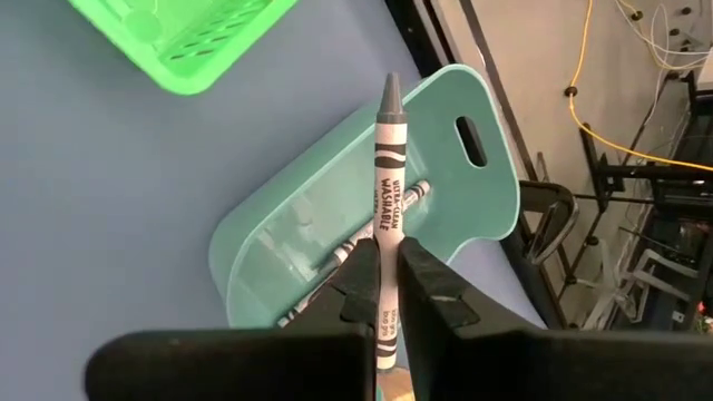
i need the depth for the surface at x=314, y=285
Write numbers in words. Nineteen centimetres
What's the depth to the surface at x=491, y=74? Write numbers in words. One hundred sixty-four centimetres
Estimate depth: the surface at x=430, y=40. Write numbers in words. Twenty-one centimetres
Find the distance between the surface at x=656, y=93 and the camera. Write numbers in words. Three hundred four centimetres
In this image, is the surface at x=684, y=293 over 110 centimetres away from the camera? Yes
What's the distance to the surface at x=497, y=82 from the camera position? Write numbers in words. One hundred sixty-seven centimetres
The surface at x=687, y=126 is how far from the camera? Write numbers in words. Three hundred thirty-two centimetres
